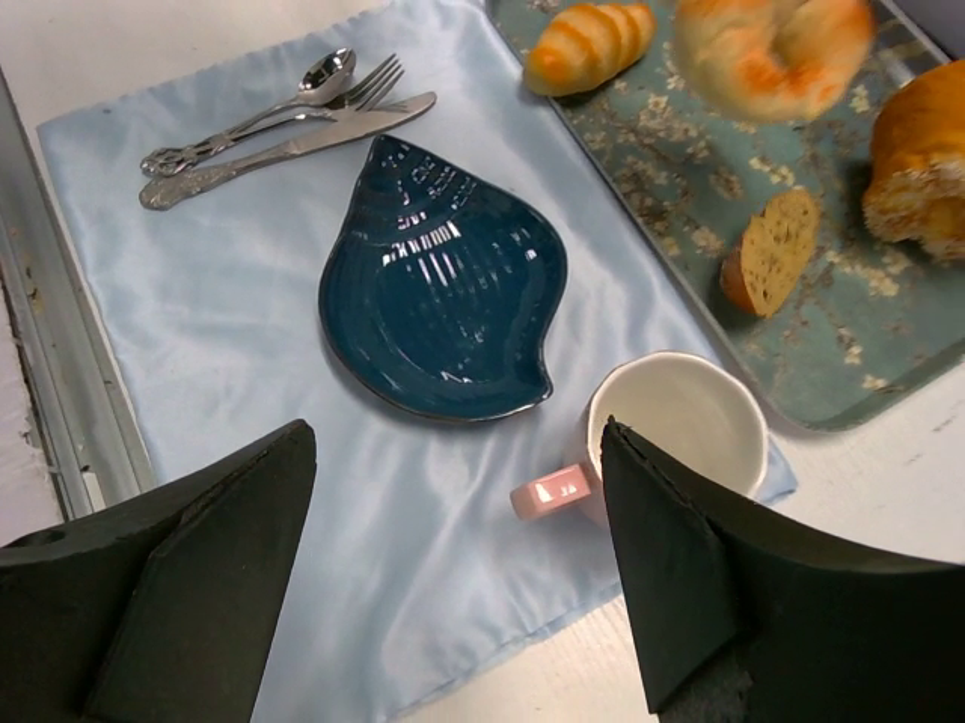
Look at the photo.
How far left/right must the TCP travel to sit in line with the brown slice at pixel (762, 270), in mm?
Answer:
Right: 181 mm
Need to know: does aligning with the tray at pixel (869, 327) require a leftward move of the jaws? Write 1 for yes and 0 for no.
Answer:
0
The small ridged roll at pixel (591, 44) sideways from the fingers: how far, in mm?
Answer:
Right: 82 mm
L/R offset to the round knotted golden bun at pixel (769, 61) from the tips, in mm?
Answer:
Right: 158 mm
